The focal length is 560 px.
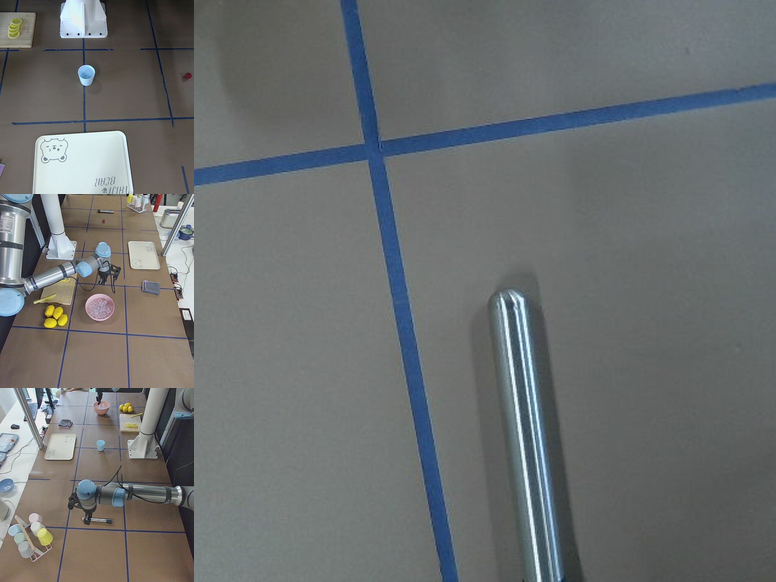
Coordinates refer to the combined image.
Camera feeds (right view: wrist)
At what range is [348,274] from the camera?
33.7cm

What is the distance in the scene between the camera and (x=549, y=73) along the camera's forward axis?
0.352 metres

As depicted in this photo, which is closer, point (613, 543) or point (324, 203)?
point (324, 203)

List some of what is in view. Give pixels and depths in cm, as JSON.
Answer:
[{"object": "metal muddler", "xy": [526, 435], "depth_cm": 33.7}]

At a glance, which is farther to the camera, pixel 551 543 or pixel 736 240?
pixel 736 240

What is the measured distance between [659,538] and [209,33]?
16.28 inches

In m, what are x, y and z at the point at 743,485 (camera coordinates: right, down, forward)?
(0.166, 0.125, 0.368)

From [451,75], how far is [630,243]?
15.2 centimetres

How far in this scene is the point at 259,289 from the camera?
331 mm

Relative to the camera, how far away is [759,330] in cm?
36.8

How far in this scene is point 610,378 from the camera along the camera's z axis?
0.357 m

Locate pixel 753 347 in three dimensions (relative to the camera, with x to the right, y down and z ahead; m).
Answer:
(0.172, 0.036, 0.368)

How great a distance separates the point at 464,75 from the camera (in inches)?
13.60

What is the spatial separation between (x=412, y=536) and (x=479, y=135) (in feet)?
0.817

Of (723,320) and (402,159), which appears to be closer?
(402,159)

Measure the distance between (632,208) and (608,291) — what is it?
54 millimetres

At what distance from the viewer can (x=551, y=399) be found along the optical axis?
13.87 inches

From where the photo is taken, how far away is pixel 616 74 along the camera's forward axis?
0.357 metres
